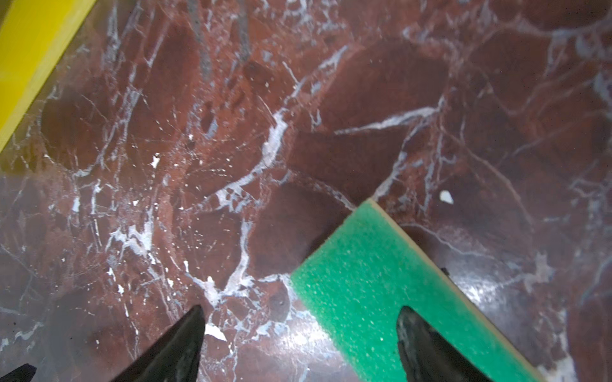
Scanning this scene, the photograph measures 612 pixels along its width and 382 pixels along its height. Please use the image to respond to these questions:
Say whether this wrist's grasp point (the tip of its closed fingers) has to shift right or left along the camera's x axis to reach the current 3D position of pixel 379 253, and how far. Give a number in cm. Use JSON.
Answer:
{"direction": "right", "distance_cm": 4.2}

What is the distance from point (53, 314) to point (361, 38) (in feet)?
1.602

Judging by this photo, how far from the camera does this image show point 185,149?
0.644ft

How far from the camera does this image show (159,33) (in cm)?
20.7

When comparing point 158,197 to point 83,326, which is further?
point 83,326

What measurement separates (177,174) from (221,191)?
5.3 centimetres

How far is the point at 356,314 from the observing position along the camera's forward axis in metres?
0.120

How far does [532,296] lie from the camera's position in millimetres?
104

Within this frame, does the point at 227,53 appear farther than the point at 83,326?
No

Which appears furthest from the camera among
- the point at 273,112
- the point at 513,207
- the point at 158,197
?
the point at 158,197

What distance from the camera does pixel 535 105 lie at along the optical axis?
0.345 feet

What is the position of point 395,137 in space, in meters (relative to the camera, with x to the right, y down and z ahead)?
(0.058, -0.031, 0.129)

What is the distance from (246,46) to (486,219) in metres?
0.193

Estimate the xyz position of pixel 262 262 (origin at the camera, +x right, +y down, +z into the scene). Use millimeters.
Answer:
(-29, 51, 167)

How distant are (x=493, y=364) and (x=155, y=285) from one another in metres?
0.260

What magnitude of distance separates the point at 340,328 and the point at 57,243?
391 mm

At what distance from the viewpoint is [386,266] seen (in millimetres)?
112

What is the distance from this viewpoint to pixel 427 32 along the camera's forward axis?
122 mm

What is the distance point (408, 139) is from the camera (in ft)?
0.415

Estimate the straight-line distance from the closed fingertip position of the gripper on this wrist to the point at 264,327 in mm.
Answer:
91

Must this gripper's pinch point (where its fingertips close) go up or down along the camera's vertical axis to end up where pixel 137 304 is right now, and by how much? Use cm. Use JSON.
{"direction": "down", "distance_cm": 6.0}

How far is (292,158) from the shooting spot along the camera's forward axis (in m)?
0.156

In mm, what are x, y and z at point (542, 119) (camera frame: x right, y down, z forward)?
(118, -33, 104)

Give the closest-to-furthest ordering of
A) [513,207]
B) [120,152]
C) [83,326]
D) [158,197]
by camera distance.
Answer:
[513,207] < [158,197] < [120,152] < [83,326]

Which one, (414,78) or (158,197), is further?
(158,197)

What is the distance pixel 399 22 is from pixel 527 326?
0.543ft

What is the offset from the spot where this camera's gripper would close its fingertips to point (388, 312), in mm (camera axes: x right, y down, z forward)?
(46, 7, 17)
